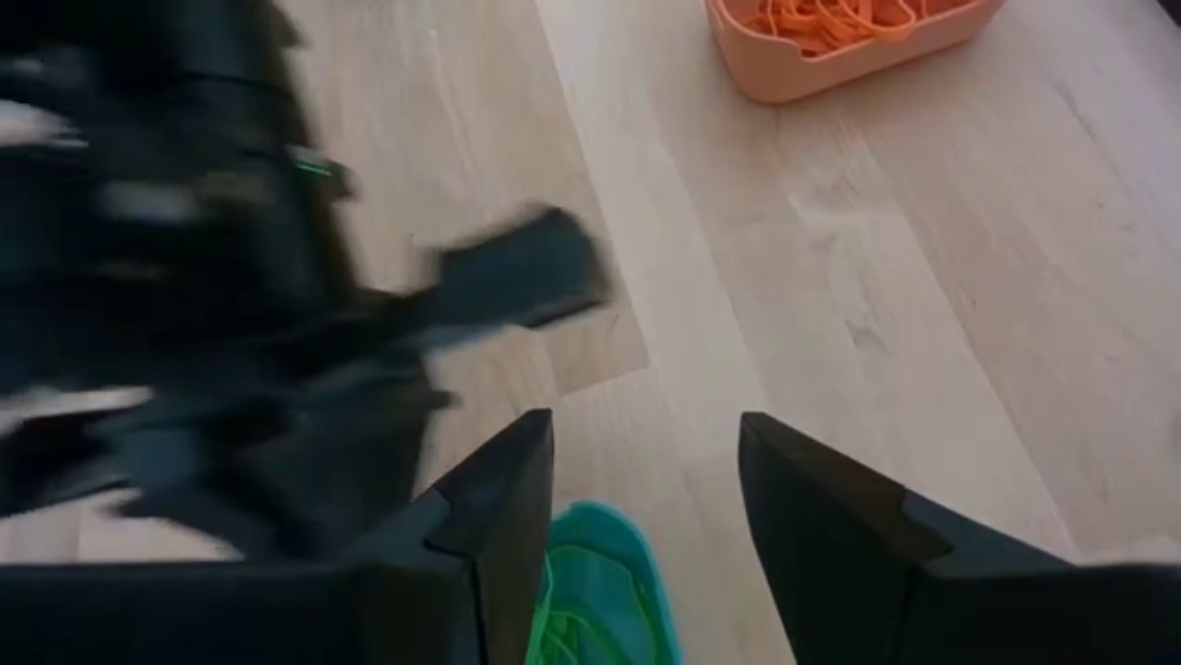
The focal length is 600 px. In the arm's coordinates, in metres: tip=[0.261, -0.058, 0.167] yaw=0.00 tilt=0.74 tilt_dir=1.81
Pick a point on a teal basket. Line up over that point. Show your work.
Teal basket: at (600, 616)
Where the gripper would land: (702, 510)
Gap right in the picture ≈ -0.045 m
Gap up in the picture ≈ -0.043 m
Picture right, in the arm's axes = (cos(yaw), sin(yaw)) = (cos(0.00), sin(0.00)) = (1.000, 0.000)
Picture up, in the arm's axes = (-sin(yaw), cos(yaw)) = (0.000, 1.000)
Move = gap right × picture right + gap up × picture up = -0.045 × (1.000, 0.000) + (-0.043) × (0.000, 1.000) = (-0.045, -0.043) m
Target = tip + move = (0.261, -0.058) + (-0.045, -0.043) = (0.216, -0.101) m
Length of the move = √((-0.045)² + (-0.043)²) = 0.062 m
Lined up before moving (within 0.02 m)? 0.062 ≥ 0.02, so no
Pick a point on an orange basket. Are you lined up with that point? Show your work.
Orange basket: at (777, 74)
Where the gripper would land: (702, 510)
Gap right in the picture ≈ 0.051 m
Gap up in the picture ≈ 0.202 m
Picture right, in the arm's axes = (cos(yaw), sin(yaw)) = (cos(0.00), sin(0.00)) = (1.000, 0.000)
Picture up, in the arm's axes = (-sin(yaw), cos(yaw)) = (0.000, 1.000)
Move = gap right × picture right + gap up × picture up = 0.051 × (1.000, 0.000) + 0.202 × (0.000, 1.000) = (0.051, 0.202) m
Target = tip + move = (0.261, -0.058) + (0.051, 0.202) = (0.312, 0.144) m
Length of the move = √(0.051² + 0.202²) = 0.208 m
Lined up (within 0.02 m)? 0.208 ≥ 0.02, so no
